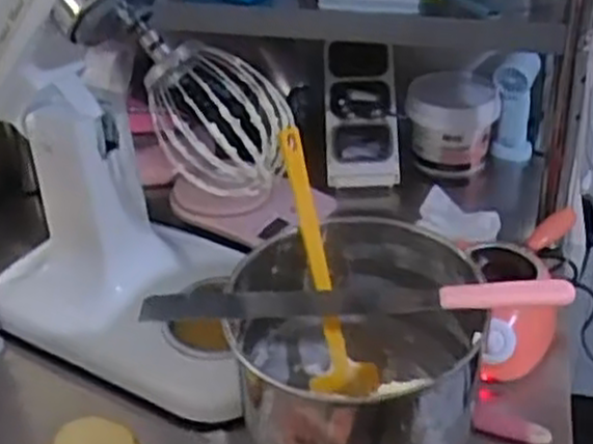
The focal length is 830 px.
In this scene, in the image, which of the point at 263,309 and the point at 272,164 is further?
the point at 272,164

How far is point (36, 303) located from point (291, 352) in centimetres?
31.1

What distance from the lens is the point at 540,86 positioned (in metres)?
1.186

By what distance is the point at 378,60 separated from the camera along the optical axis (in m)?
1.143

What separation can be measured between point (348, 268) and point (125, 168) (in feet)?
0.909

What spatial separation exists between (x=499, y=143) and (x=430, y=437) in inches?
25.71

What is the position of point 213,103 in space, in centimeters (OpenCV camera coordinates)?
(-7.9, -11.3, 78.6)

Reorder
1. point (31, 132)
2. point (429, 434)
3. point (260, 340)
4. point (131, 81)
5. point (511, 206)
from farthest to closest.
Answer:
point (511, 206)
point (131, 81)
point (31, 132)
point (260, 340)
point (429, 434)

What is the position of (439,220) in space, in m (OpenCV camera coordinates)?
(0.188, -0.002, 1.079)

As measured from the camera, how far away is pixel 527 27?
2.957 feet

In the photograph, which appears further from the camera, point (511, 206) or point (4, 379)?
point (511, 206)

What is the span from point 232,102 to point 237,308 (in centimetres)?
21.3

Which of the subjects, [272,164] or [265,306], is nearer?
[265,306]

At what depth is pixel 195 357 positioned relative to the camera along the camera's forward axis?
0.883 m

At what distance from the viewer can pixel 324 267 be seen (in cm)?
79.2

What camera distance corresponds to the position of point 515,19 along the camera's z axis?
0.909 meters

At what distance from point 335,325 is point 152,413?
0.243 metres

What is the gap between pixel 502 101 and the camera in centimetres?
115.9

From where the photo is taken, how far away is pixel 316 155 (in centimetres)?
115.2

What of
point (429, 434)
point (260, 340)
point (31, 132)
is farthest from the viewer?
point (31, 132)

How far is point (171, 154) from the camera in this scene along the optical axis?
2.664ft

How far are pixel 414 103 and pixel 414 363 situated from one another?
434 millimetres

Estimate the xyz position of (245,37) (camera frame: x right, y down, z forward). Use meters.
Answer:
(-0.061, -0.223, 0.992)
